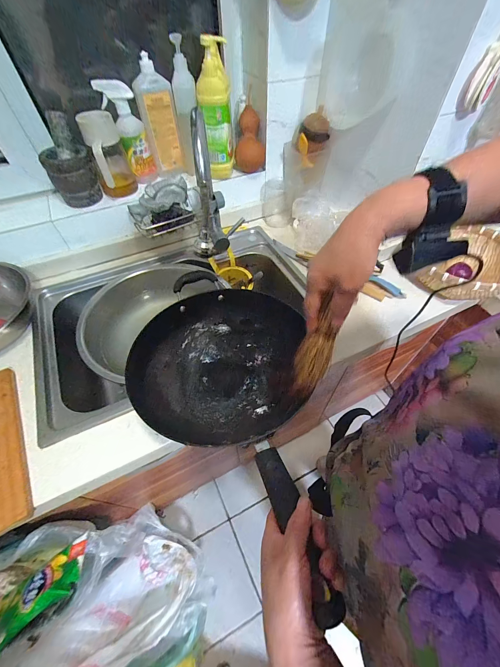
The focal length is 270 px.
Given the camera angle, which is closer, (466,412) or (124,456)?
(466,412)

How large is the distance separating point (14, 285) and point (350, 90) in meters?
0.91

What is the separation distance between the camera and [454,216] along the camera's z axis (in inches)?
10.86

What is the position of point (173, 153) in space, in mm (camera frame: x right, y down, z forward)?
(-208, -488, 783)

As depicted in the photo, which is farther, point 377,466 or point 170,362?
point 170,362

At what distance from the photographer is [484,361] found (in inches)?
7.83

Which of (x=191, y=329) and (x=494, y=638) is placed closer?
(x=494, y=638)

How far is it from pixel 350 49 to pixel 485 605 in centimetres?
92.0

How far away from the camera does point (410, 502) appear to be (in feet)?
0.59

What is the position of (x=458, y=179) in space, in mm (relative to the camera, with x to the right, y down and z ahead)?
(197, -143, 260)

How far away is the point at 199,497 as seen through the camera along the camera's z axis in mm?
1117

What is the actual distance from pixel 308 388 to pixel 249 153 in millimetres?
772

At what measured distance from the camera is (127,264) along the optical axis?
809 mm

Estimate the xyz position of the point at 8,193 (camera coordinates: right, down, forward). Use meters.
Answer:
(-0.613, -0.351, 0.731)

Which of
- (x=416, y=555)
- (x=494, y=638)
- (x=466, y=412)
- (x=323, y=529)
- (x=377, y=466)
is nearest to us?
(x=494, y=638)

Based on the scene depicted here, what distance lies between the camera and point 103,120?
2.191ft

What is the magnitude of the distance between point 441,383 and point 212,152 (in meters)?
0.77

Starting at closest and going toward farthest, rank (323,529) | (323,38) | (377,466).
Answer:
(377,466) → (323,529) → (323,38)

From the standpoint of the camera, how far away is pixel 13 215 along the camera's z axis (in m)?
0.71

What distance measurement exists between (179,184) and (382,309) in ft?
1.91

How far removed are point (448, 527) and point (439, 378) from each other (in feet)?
0.37

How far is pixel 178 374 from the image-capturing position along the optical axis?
1.811 ft

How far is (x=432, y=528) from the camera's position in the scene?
6.33 inches
